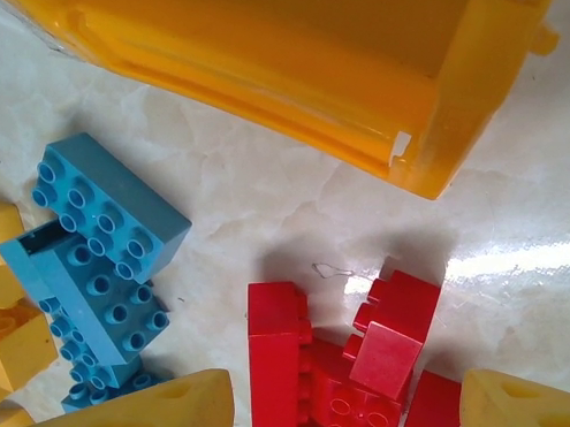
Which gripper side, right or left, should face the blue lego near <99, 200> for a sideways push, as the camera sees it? Left.
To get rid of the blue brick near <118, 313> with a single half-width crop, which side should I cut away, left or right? Left.
